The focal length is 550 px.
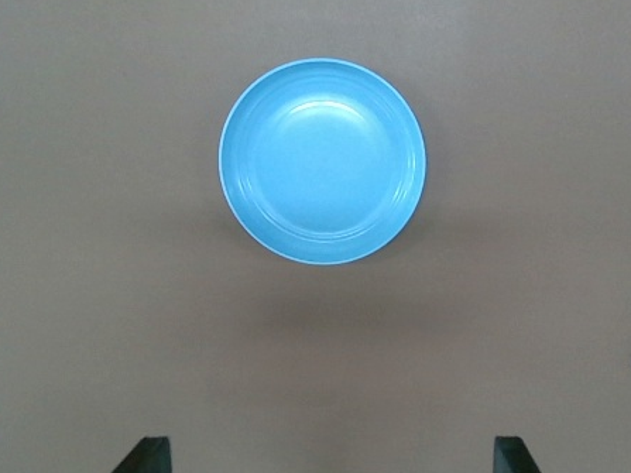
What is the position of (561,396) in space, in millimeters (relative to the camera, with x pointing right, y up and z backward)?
(279, -182, -595)

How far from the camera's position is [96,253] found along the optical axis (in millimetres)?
592

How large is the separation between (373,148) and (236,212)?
0.482 ft

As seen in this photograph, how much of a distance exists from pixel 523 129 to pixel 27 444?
648 mm

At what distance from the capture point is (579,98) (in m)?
0.52

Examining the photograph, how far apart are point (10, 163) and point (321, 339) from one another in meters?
0.36

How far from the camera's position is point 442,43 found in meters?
0.52

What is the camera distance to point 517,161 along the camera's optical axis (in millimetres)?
537

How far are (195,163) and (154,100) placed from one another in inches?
2.75

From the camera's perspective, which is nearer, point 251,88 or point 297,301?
point 251,88

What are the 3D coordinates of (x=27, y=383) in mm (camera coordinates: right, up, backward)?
(-317, -163, -634)

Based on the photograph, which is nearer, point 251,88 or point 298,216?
point 251,88

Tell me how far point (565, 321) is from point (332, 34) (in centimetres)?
38.7

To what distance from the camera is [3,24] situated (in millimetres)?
543

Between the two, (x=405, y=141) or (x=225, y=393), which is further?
(x=225, y=393)

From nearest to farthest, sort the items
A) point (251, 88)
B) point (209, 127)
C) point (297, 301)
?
1. point (251, 88)
2. point (209, 127)
3. point (297, 301)

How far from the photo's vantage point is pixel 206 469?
647mm

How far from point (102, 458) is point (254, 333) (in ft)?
0.79

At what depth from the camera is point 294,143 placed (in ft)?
1.78

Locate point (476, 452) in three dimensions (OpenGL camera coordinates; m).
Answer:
(0.188, -0.252, -0.619)

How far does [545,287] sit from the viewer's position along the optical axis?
566 millimetres

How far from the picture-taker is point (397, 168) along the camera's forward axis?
0.54 m

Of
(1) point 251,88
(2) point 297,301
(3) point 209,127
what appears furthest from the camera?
(2) point 297,301
